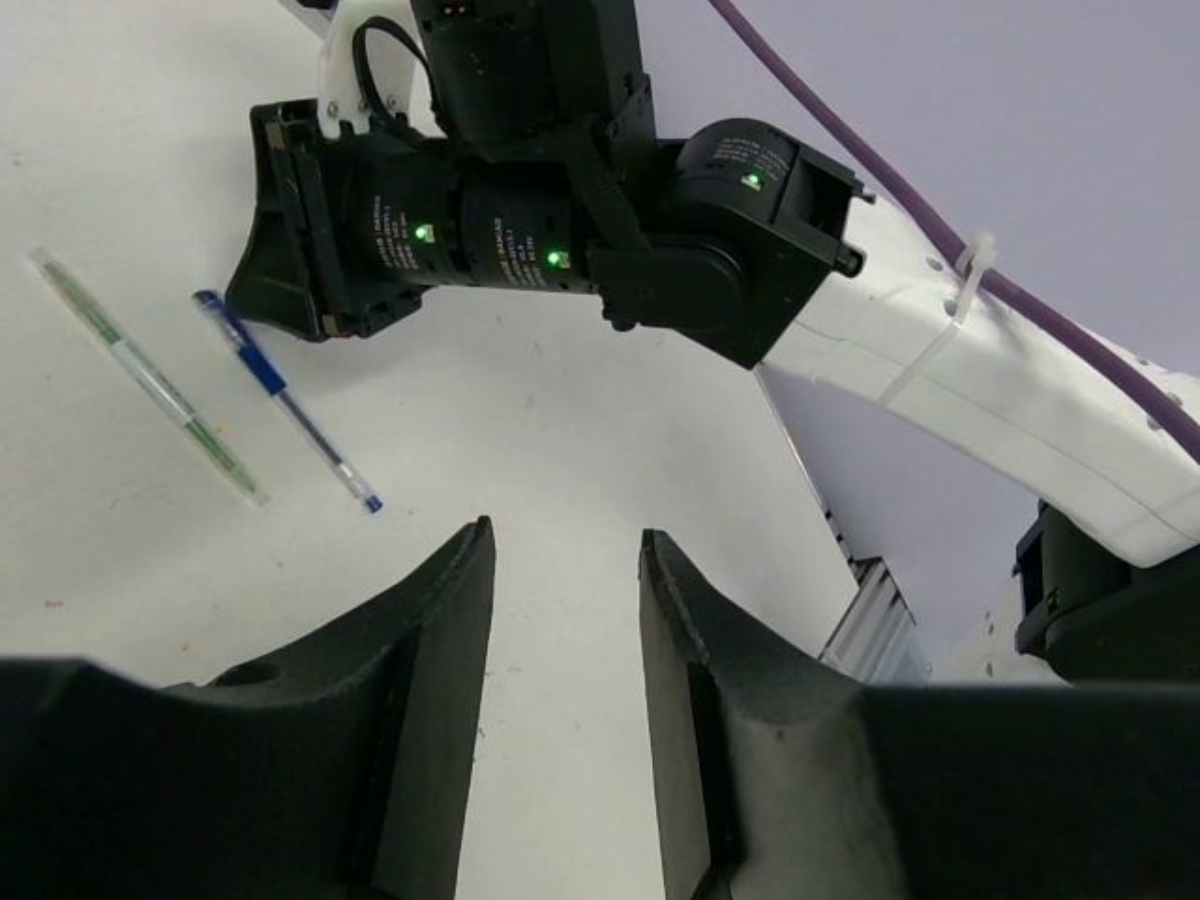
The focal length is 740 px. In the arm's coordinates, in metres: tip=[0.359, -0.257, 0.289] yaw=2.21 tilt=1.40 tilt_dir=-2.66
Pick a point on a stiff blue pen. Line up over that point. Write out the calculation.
Stiff blue pen: at (210, 300)
Spot straight below the gripper: (185, 683)
Offset right in the image: about -0.038 m (measured in the arm's xy plane; from this camera angle, the point appears right of the landing spot)
Offset up in the image: about 0.192 m
Image right, in the arm's axes = (cos(yaw), sin(yaw)) = (cos(2.21), sin(2.21)) = (-0.597, 0.803)
Image up, in the arm's axes = (-sin(yaw), cos(yaw)) = (-0.803, -0.597)
Move = offset right * image right + offset up * image up = -0.038 * (-0.597, 0.803) + 0.192 * (-0.803, -0.597) = (-0.131, -0.145) m
Goal = tip + move = (0.359, -0.257) + (-0.131, -0.145) = (0.228, -0.402) m
Distance to move = sqrt((-0.131)^2 + (-0.145)^2) = 0.195 m
Lined up before moving (within 0.02 m)? 0.195 >= 0.02, so no
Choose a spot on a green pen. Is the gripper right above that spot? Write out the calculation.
Green pen: at (60, 280)
Spot straight below the gripper: (185, 683)
Offset right in the image: about -0.100 m
Offset up in the image: about 0.172 m
Image right, in the arm's axes = (cos(yaw), sin(yaw)) = (cos(2.21), sin(2.21)) = (-0.597, 0.803)
Image up, in the arm's axes = (-sin(yaw), cos(yaw)) = (-0.803, -0.597)
Move = offset right * image right + offset up * image up = -0.100 * (-0.597, 0.803) + 0.172 * (-0.803, -0.597) = (-0.078, -0.183) m
Goal = tip + move = (0.359, -0.257) + (-0.078, -0.183) = (0.281, -0.440) m
Distance to move = sqrt((-0.078)^2 + (-0.183)^2) = 0.199 m
Lined up (within 0.02 m)? 0.199 >= 0.02, so no
